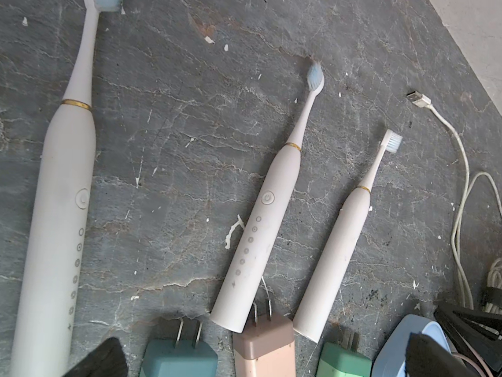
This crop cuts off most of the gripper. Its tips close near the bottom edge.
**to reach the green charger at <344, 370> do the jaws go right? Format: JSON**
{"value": true}

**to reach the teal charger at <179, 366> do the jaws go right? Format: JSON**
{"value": false}

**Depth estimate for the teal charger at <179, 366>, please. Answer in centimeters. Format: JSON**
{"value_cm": 17.5}

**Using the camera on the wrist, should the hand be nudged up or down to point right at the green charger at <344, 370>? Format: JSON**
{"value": "down"}

